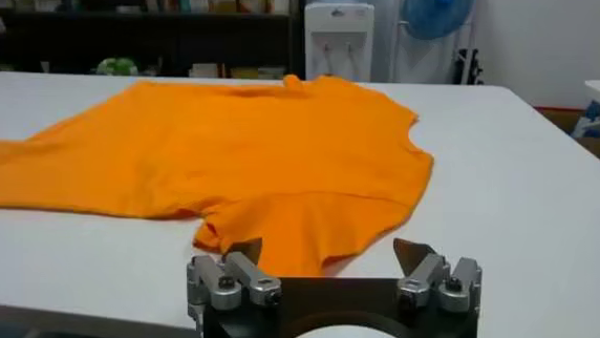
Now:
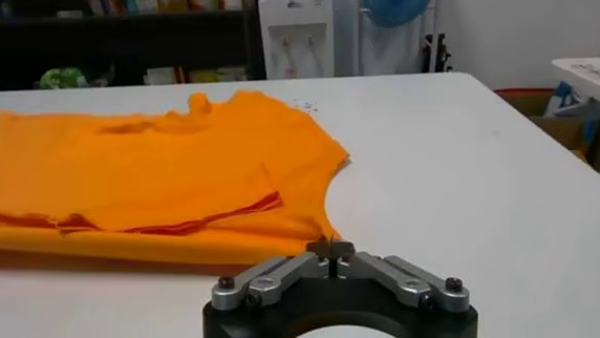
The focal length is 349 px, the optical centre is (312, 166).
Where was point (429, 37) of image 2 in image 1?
[463, 51]
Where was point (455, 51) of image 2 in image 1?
[487, 67]
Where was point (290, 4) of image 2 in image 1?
[334, 13]
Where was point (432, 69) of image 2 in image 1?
[464, 82]
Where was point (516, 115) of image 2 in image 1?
[549, 126]
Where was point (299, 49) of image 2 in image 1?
[339, 55]
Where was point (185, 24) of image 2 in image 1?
[231, 25]
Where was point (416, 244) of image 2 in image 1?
[469, 212]
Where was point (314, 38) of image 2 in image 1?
[353, 45]
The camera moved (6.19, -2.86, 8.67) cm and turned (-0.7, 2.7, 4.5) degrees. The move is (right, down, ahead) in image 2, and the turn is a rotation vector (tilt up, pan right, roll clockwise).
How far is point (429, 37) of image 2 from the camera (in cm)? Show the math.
In image 1: (463, 51)
Lens distortion: small
With the camera's turn undone = (463, 51) rotated by (0.7, -2.7, -4.5) degrees = (435, 38)
Parallax in x = 435 - 429 = 6 px, too small to triangulate
Estimated depth: about 162.1 cm
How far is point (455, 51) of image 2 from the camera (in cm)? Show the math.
In image 1: (487, 67)
Lens distortion: small
With the camera's turn undone = (487, 67) rotated by (0.7, -2.7, -4.5) degrees = (459, 52)
Parallax in x = 459 - 455 = 4 px, too small to triangulate
Estimated depth: about 177.4 cm
